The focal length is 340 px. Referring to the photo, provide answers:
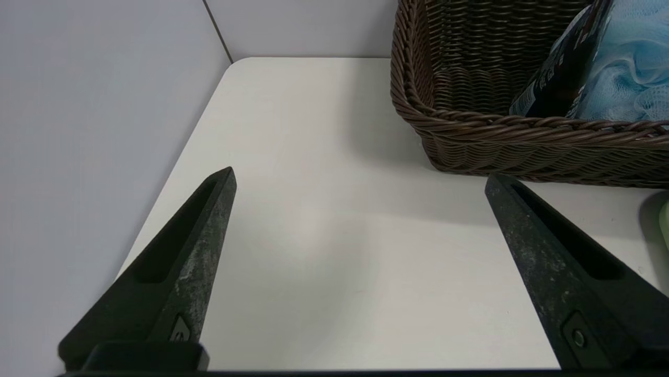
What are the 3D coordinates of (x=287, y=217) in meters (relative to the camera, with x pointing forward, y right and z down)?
(0.302, -0.041, 0.023)

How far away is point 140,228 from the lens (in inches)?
12.71

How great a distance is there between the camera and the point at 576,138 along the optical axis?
19.0cm

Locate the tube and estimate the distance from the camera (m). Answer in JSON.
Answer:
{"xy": [562, 74], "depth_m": 0.205}

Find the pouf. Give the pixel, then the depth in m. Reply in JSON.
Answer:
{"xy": [627, 68], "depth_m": 0.226}

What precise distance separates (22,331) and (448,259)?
304 mm

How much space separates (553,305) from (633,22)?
23.6cm

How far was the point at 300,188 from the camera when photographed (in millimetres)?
317

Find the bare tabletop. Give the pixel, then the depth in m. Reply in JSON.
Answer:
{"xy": [324, 236], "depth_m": 0.287}

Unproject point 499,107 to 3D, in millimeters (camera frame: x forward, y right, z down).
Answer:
(319, 158, -79)

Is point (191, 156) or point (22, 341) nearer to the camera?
point (22, 341)

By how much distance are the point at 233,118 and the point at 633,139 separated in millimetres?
347

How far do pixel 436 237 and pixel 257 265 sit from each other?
0.149 metres

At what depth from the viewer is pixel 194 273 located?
0.082 meters

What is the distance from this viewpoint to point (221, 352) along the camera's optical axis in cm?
24.7

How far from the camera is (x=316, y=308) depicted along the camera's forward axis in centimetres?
25.5

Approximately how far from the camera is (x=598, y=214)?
0.865ft

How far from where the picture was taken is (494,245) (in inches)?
10.30

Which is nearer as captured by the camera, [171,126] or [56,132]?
[56,132]

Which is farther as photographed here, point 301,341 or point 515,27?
point 515,27
